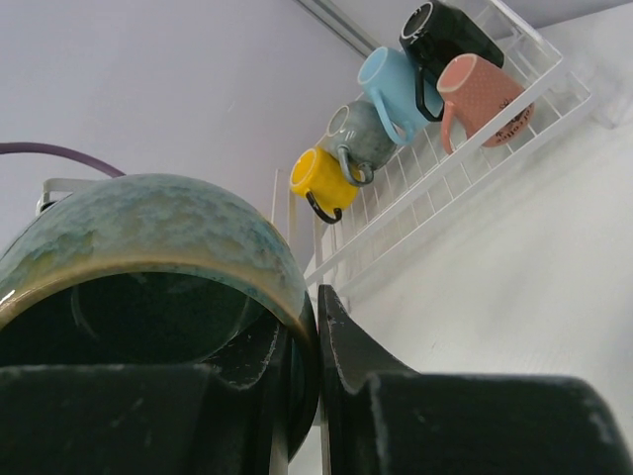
- depth to the spot at pixel [596, 89] (inches): 16
- measured depth of the spot at pixel [54, 43] (inches): 22
- the spot at pixel [281, 259] compared to the spot at pixel [316, 169], nearer: spot at pixel [281, 259]
- estimated depth of the spot at pixel [557, 126] (inches): 14
- viewer distance to the spot at pixel [34, 16] (inches): 22
- spatial distance the spot at pixel [163, 448] to the spot at pixel [54, 43] (inches): 28
- distance between the spot at pixel [34, 16] and the spot at pixel [281, 259] (inches): 26
